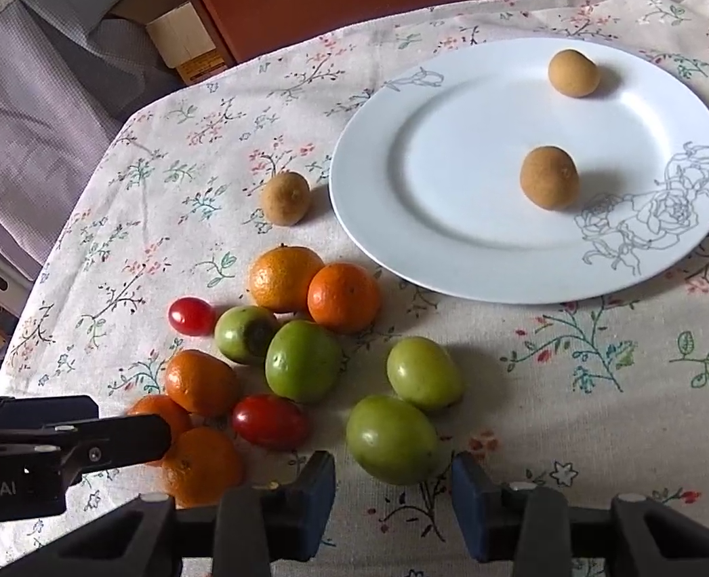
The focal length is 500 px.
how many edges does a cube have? a cube has 12 edges.
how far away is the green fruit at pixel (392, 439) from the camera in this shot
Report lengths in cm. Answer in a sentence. The distance from the camera to the green fruit at pixel (392, 439) is 15.7 cm.
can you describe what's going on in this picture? a bunch of small orange, green and red fruits sits on a patterned tablecloth, next to a big pale plate with two round brown ones on it. another brown one lies just off the plate, and black gripper parts reach in from the bottom and left.
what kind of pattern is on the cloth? small flowers and leafy sprigs
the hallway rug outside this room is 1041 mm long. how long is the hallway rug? the hallway rug is 1041 mm long.
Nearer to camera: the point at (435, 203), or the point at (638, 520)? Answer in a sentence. From the camera's viewpoint, the closer of the point at (435, 203) and the point at (638, 520) is the point at (638, 520).
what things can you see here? small fruits, a plate, black gripper parts
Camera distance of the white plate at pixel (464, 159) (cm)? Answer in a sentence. The photo places the white plate at pixel (464, 159) at a depth of 25.2 cm.
